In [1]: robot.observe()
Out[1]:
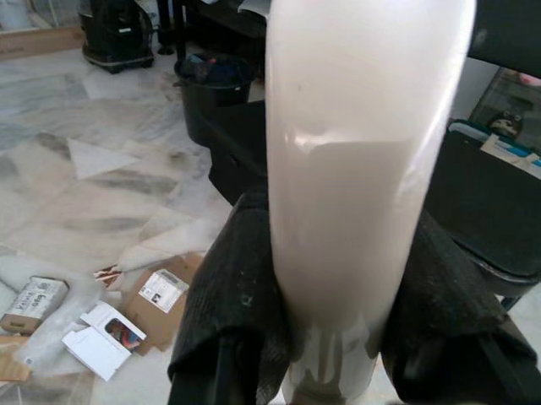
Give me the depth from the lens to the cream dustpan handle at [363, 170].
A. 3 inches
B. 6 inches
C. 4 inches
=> A
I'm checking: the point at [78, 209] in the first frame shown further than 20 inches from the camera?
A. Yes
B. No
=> A
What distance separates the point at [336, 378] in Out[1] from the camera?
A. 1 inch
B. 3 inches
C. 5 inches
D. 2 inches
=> B
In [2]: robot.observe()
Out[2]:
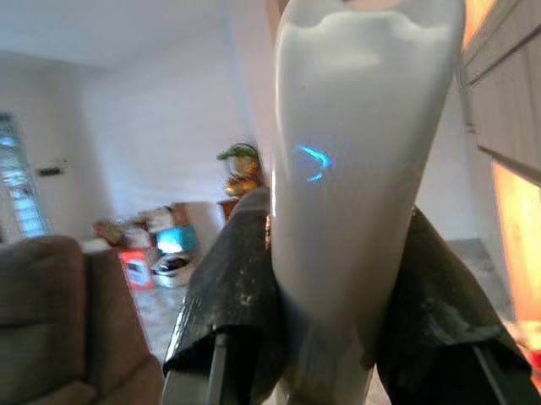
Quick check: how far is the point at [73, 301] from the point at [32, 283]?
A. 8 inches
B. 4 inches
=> B
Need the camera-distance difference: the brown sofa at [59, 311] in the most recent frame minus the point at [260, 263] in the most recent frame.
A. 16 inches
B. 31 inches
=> B
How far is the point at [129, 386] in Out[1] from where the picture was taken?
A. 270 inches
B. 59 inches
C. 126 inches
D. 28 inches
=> D
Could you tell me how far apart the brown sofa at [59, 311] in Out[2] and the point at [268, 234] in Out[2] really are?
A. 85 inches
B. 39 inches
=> B
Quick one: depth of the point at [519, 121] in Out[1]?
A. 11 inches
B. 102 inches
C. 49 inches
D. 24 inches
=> C
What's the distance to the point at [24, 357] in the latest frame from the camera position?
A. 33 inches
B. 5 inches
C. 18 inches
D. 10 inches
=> A
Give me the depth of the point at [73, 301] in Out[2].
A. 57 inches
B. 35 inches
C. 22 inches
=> B
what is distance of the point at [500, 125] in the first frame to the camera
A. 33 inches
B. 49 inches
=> B
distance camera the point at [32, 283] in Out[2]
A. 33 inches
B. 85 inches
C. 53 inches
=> A
